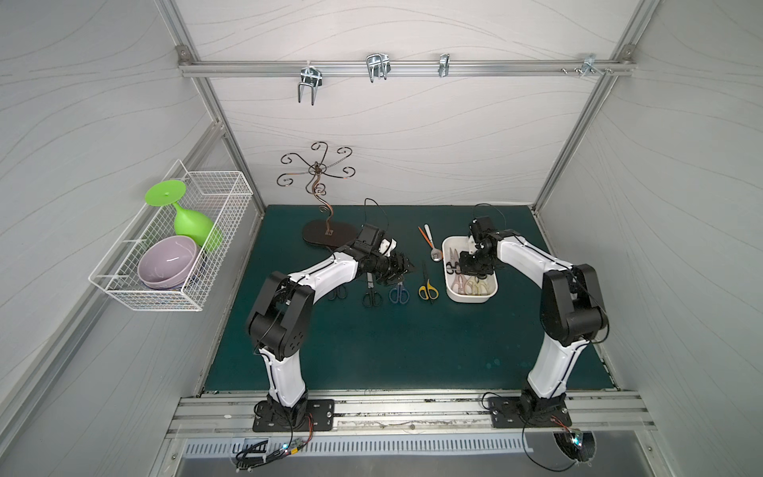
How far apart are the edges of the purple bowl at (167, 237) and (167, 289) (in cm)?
12.1
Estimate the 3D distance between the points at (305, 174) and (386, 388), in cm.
66.6
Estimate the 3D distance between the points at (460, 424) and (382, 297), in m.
0.411
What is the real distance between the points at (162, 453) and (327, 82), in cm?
107.6
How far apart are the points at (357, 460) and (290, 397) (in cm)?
25.0
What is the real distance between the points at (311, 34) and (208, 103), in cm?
38.8
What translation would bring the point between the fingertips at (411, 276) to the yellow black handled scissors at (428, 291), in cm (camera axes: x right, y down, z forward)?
6.3, 6.2, 8.0
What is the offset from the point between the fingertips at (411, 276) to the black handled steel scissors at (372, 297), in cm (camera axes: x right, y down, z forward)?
-12.1, 8.0, 6.3
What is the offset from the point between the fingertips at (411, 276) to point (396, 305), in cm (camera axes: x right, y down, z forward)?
-4.3, 10.3, 6.0
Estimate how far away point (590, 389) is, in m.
0.799
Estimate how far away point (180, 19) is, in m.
0.742
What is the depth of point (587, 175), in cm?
96.9
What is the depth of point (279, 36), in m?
0.782
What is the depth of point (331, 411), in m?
0.758
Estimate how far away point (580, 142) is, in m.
1.003
